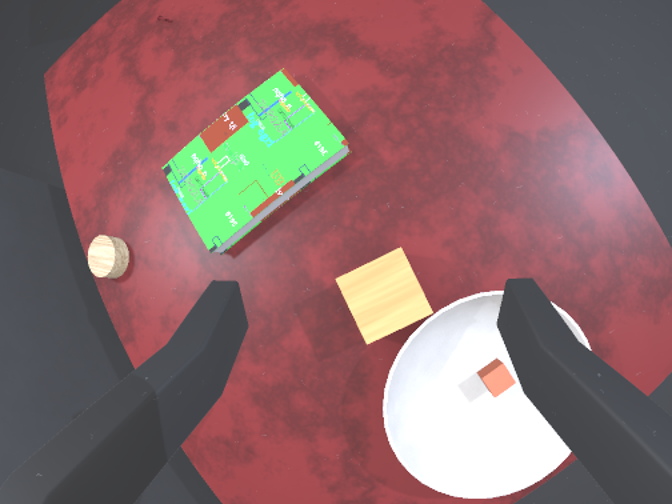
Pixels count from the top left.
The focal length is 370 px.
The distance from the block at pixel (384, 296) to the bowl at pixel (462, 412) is 6 in.
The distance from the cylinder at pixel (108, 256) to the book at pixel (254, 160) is 8 in.
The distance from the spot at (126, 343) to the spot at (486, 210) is 17 in.
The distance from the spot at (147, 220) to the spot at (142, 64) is 9 in.
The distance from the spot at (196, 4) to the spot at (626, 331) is 27 in.
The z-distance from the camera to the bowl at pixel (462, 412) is 13 in.
